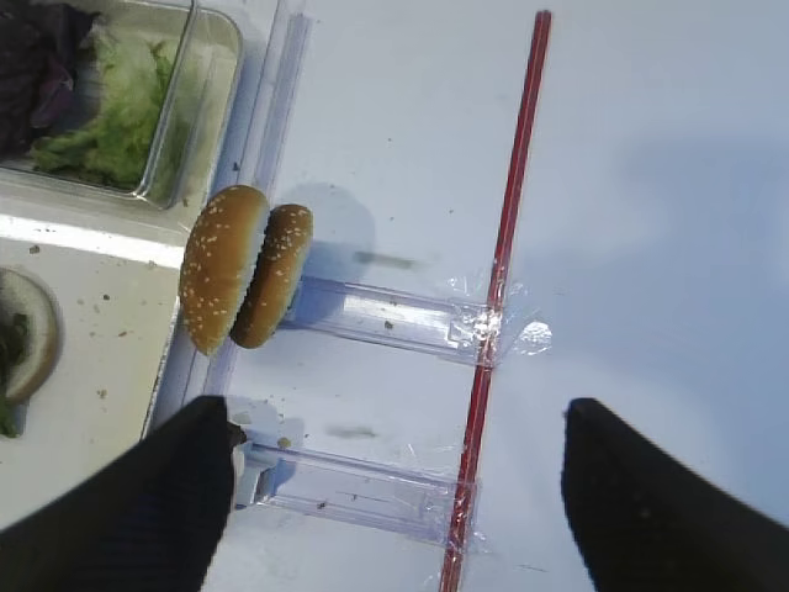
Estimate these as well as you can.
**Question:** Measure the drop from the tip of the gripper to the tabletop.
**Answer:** 26.2cm.

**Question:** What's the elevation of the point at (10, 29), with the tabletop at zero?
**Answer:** 3.9cm.

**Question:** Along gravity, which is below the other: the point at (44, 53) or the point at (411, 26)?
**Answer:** The point at (411, 26).

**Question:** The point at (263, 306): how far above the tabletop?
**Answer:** 8.8cm.

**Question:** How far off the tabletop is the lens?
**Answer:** 38.5cm.

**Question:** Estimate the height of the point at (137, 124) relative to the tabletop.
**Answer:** 2.8cm.

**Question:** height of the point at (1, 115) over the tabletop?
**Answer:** 3.6cm.

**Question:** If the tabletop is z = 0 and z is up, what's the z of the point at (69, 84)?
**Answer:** 3.3cm.

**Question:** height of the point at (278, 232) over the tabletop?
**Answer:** 8.5cm.

